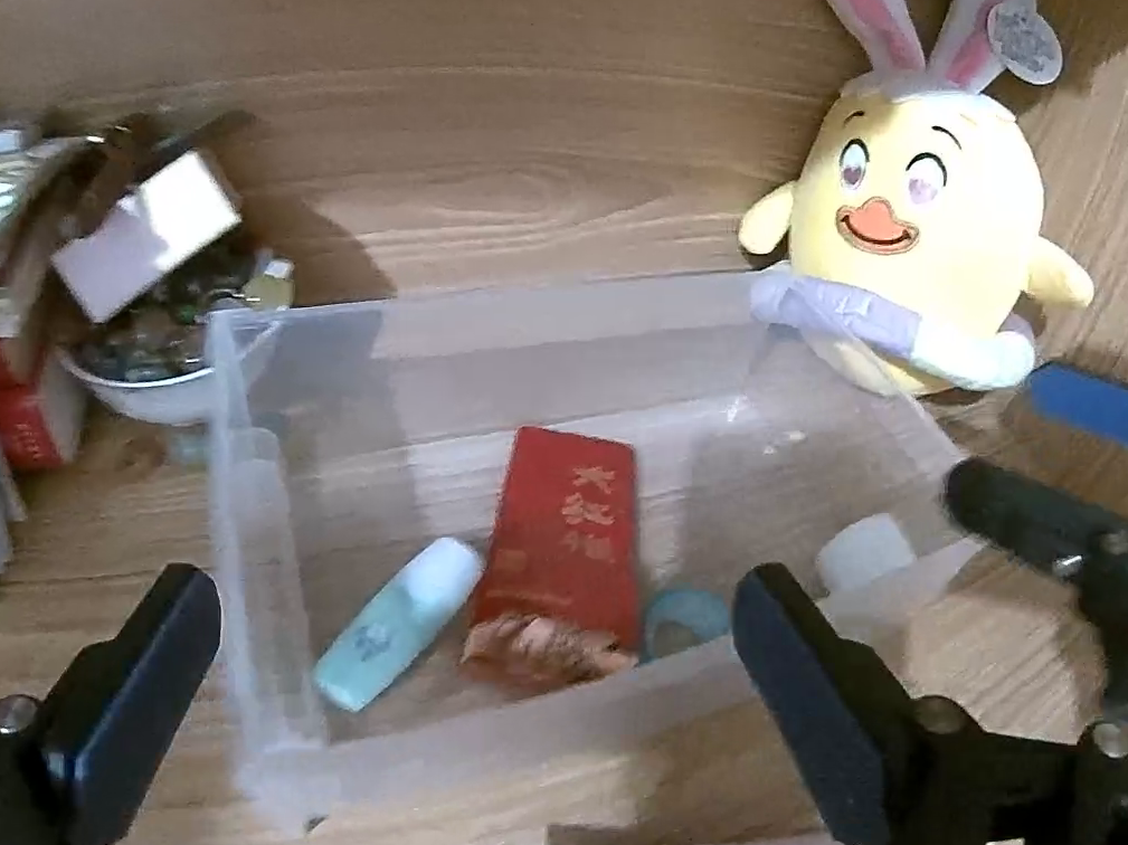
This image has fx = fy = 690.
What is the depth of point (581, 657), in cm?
20.1
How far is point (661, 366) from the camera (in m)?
0.315
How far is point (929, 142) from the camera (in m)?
0.272
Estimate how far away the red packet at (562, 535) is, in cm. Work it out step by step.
Actual size ≈ 5.4 cm
Edges: (495, 524), (635, 547)
Size in the image = √((635 - 495)² + (547 - 524)²) = 142 px
Distance = focal length × actual size / size in the image = 690 × 5.4 / 142 = 26.2 cm
